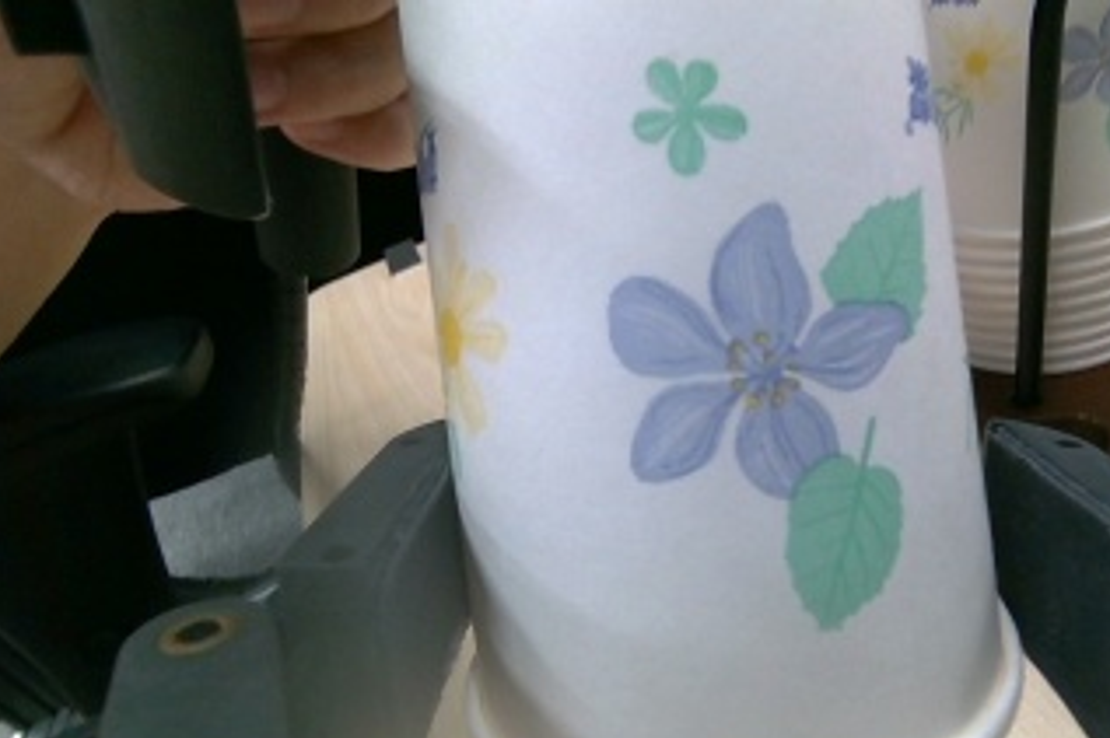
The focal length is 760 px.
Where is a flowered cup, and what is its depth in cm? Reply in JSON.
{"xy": [744, 680], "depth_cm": 5.8}
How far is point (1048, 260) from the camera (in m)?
0.187
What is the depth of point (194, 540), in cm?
128.4
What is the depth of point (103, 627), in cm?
36.1
